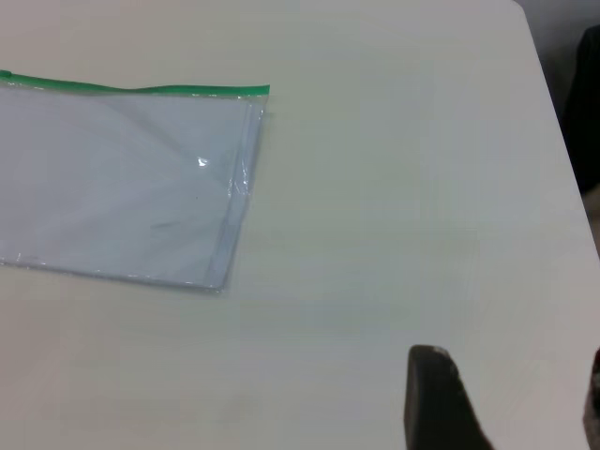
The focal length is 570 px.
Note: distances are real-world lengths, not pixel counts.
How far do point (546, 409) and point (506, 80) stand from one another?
370 mm

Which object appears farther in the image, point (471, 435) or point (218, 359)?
point (218, 359)

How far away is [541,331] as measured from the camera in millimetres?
499

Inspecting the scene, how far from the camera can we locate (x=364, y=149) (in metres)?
0.60

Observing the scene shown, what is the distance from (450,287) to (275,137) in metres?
0.24

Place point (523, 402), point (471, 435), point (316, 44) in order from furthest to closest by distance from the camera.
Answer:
point (316, 44) > point (523, 402) > point (471, 435)

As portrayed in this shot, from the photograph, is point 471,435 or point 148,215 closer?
point 471,435

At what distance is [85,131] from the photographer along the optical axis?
2.023ft

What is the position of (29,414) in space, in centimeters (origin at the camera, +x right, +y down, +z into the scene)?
(-21.3, 14.9, 46.3)

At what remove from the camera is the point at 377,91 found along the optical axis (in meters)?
0.65

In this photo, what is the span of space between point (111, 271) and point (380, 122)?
1.046ft

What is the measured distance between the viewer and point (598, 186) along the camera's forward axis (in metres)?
1.09

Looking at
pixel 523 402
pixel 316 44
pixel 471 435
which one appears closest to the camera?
pixel 471 435

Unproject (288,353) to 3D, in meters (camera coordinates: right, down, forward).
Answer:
(-0.006, 0.107, 0.489)

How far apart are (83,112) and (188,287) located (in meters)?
0.25

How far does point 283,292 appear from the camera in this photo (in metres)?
0.52

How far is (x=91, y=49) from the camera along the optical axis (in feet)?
2.25

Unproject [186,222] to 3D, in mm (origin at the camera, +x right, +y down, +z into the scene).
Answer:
(-106, -7, 556)

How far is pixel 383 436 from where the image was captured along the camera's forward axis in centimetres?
45.5

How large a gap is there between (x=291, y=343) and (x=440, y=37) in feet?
1.40

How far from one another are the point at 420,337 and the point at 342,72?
0.33m

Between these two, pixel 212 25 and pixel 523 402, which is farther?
pixel 212 25

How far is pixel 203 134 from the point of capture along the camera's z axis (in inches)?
24.17
